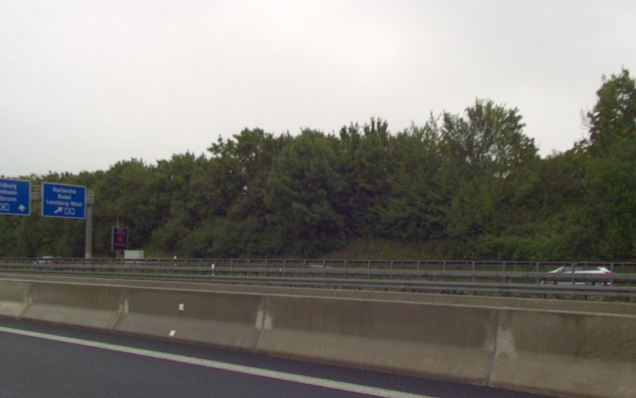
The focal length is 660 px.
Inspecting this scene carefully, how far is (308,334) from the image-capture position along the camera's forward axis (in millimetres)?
8627

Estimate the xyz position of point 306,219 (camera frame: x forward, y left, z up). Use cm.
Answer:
(5421, 95, -167)

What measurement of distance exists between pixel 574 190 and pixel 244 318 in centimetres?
4118

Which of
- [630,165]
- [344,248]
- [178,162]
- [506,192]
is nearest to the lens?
[630,165]

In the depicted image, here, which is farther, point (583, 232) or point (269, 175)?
point (269, 175)

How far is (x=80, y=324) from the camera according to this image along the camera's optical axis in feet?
39.3

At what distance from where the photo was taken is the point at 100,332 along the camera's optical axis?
1152cm

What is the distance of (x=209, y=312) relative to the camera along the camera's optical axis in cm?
1000

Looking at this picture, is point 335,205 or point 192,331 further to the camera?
point 335,205

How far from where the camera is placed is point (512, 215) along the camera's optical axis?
156ft

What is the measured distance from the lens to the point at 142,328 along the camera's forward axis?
10.9 meters

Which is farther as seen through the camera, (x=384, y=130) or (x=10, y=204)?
(x=10, y=204)

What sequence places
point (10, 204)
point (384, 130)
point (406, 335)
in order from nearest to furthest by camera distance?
1. point (406, 335)
2. point (384, 130)
3. point (10, 204)

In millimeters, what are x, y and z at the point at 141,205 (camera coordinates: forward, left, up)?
(77994, 20934, -818)

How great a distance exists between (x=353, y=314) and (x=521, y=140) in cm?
4870

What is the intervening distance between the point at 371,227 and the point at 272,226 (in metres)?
8.66

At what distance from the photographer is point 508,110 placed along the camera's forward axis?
5223cm

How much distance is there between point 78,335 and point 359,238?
4590cm

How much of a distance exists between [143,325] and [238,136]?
60.1 m

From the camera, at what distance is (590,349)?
6.37 metres

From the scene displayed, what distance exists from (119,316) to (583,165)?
4009 cm

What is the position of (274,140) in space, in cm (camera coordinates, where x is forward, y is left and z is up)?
(6918, 456, 586)

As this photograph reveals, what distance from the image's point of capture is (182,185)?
74069mm
